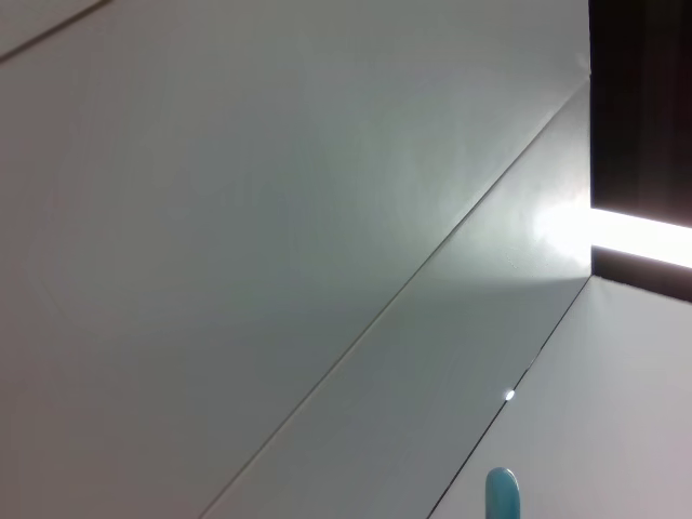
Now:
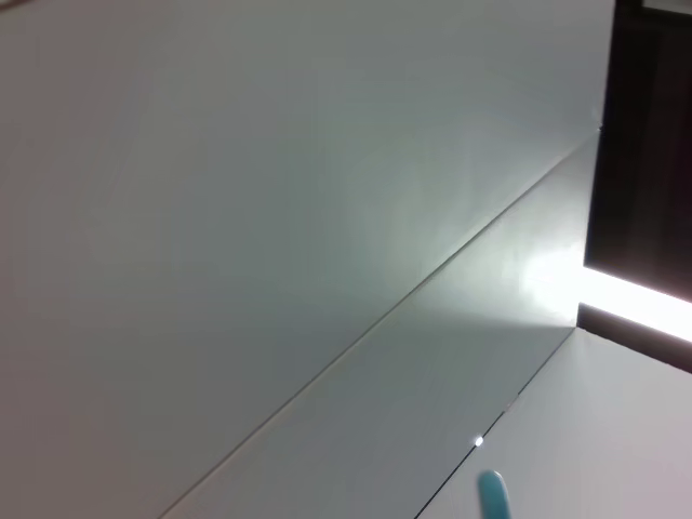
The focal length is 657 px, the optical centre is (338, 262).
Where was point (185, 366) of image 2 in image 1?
[209, 372]
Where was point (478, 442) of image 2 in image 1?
[509, 397]
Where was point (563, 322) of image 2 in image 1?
[578, 272]
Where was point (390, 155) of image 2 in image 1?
[381, 138]
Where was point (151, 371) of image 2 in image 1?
[177, 382]
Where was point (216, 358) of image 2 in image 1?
[238, 360]
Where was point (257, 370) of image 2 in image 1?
[279, 365]
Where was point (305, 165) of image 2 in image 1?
[298, 163]
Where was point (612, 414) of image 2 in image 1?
[636, 357]
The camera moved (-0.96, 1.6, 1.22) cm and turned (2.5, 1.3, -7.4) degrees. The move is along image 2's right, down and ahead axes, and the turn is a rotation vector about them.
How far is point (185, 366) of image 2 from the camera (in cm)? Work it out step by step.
In image 1: (209, 372)
Lens distortion: small
Corrected for the turn = (209, 372) rotated by (-2.5, -1.3, 7.4) degrees = (177, 383)
Disparity in y = 383 - 366 = 17 px
Pixels from centre = 383 - 262 = 121 px
Depth = (focal length * move down - pixels from centre * move ahead) / disparity = (657 * 1.6 - 121 * 1.22) / 17 = (1051.2 - 147.62) / 17 = 903.58 / 17 = 53.2 cm
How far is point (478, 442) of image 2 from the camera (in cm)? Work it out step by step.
In image 1: (509, 397)
Lens distortion: small
Corrected for the turn = (509, 397) rotated by (-2.5, -1.3, 7.4) degrees = (474, 446)
Disparity in x = 474 - 478 = -4 px, too small to triangulate
Depth by eye ~ 109.1 cm
